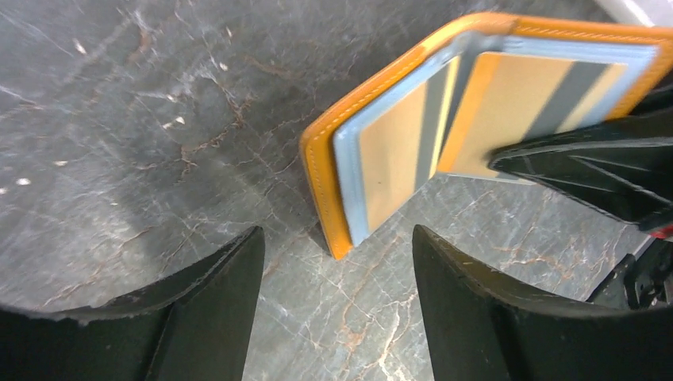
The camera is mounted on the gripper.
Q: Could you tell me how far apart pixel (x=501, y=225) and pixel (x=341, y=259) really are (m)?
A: 0.131 metres
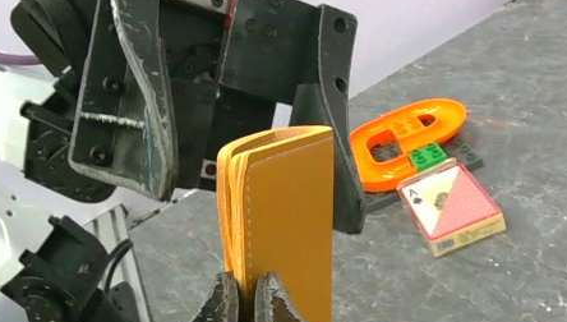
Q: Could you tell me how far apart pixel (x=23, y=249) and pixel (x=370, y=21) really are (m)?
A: 0.613 metres
